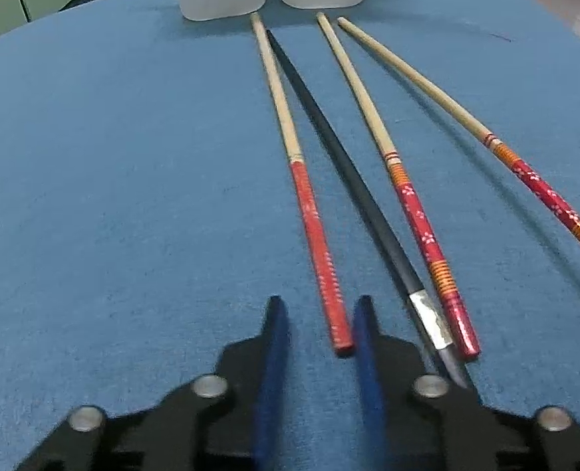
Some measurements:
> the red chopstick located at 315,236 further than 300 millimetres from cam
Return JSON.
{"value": false}
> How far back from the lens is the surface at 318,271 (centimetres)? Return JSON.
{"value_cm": 13.4}
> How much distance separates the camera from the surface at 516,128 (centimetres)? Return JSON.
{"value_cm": 17.5}
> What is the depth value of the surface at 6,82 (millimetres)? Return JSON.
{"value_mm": 248}
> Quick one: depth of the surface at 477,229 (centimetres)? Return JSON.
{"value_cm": 14.2}
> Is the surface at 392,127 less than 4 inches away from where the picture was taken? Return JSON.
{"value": false}
